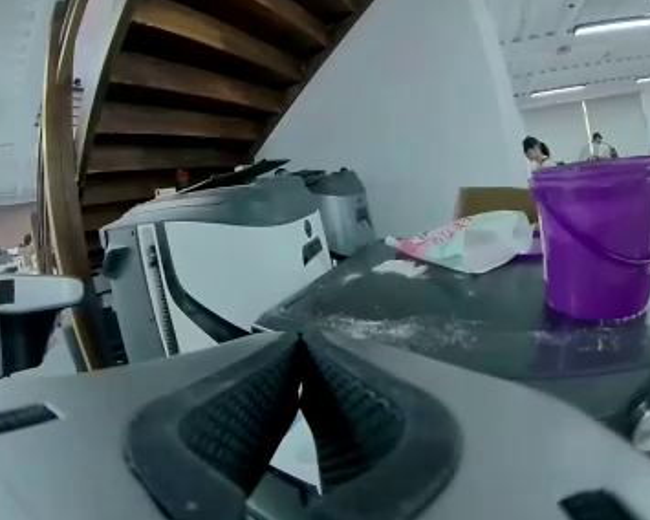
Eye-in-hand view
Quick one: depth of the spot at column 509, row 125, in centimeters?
Somewhere near 127.8 centimeters.

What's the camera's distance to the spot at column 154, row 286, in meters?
Roughly 0.674 meters from the viewpoint.

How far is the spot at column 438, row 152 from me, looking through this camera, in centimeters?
About 135.5 centimeters.

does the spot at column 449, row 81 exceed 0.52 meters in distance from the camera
yes

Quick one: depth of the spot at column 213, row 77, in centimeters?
It's about 119.2 centimeters away.

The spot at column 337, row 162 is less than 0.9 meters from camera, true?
no

